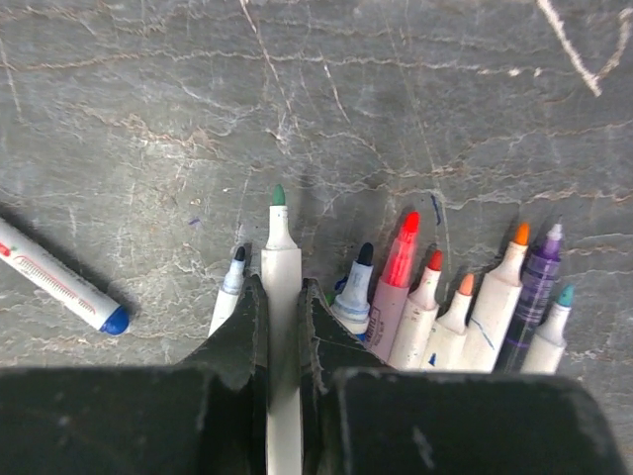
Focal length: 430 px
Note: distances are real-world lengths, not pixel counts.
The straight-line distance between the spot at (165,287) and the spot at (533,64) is 15 cm.
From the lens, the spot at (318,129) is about 14 cm away.
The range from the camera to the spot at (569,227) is 15 cm.
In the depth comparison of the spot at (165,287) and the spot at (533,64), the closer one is the spot at (533,64).
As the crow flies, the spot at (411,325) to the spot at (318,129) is 8 cm.
